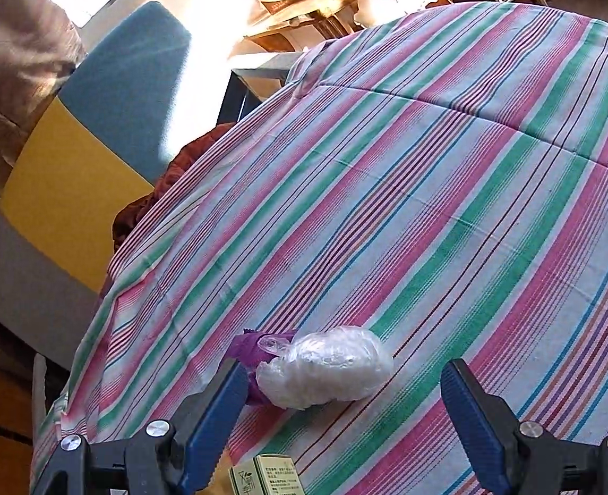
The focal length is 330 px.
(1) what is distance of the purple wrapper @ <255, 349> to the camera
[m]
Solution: Depth: 0.198 m.
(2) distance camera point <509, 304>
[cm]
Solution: Roughly 15.1 cm from the viewpoint.
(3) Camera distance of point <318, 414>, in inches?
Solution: 7.2 in.
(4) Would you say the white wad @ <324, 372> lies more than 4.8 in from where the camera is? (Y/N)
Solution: Y
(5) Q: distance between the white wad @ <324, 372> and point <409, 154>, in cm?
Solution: Looks like 18.5 cm.
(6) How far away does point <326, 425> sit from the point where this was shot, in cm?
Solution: Maybe 17.7 cm.
